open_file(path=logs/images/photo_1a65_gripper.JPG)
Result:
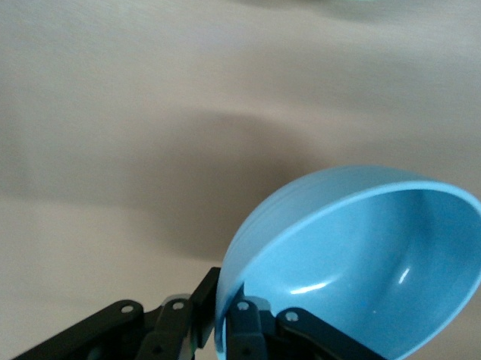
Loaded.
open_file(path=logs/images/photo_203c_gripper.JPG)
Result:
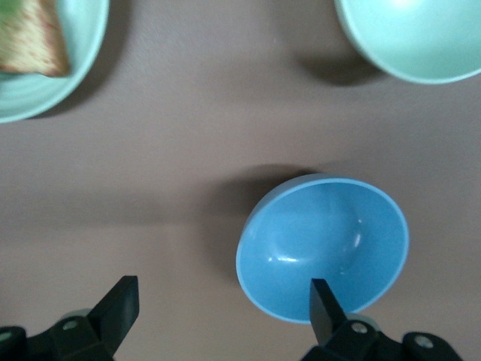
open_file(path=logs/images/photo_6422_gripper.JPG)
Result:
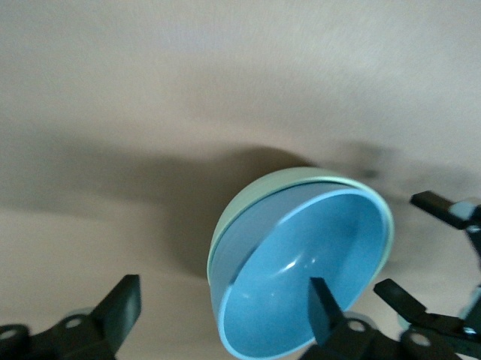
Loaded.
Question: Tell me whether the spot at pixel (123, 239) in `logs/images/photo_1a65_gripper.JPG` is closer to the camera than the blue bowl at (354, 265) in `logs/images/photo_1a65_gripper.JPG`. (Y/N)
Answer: N

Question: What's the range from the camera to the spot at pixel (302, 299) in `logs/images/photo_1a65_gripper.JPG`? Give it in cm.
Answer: 17.9 cm

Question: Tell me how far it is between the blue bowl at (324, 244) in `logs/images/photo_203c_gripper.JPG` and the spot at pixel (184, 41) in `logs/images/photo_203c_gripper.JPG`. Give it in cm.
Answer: 21.0 cm

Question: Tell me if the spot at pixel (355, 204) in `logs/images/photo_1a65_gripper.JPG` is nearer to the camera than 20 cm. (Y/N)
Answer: Y

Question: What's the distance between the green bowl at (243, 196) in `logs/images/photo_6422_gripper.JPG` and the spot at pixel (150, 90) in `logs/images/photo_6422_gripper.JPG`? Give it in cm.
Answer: 9.0 cm

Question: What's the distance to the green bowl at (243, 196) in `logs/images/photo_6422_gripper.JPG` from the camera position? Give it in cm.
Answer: 18.8 cm

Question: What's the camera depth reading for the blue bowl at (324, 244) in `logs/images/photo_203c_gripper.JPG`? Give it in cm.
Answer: 27.5 cm

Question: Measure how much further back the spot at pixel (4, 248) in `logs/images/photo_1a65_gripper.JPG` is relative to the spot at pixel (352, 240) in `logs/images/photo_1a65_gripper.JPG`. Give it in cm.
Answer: 8.9 cm

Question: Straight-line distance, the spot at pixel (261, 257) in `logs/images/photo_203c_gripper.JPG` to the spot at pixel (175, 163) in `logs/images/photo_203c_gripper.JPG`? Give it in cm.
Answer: 11.2 cm

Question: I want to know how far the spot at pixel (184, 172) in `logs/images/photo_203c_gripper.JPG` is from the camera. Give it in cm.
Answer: 25.1 cm

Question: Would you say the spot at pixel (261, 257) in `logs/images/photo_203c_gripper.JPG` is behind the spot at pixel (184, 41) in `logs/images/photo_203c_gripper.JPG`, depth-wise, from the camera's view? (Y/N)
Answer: Y

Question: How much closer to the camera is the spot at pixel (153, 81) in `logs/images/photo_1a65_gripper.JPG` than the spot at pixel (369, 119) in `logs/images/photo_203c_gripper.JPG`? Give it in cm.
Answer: 4.4 cm

